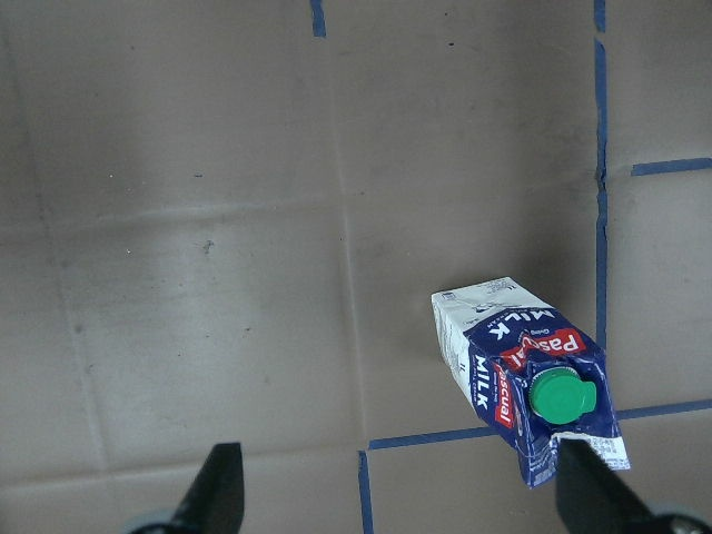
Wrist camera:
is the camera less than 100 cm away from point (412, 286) yep
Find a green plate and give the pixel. not visible
